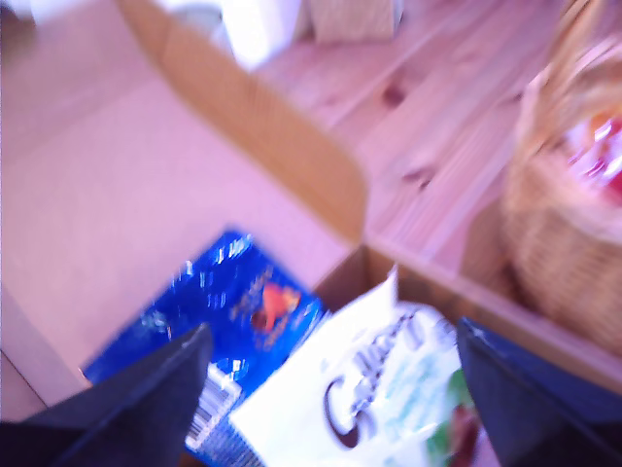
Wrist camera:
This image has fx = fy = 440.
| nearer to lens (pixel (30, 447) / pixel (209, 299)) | pixel (30, 447) |
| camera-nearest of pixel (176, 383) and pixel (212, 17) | pixel (176, 383) |
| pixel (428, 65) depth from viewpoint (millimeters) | 433 |
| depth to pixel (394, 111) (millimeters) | 395 |
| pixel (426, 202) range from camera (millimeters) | 321 |
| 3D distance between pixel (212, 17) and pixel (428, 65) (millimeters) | 209 |
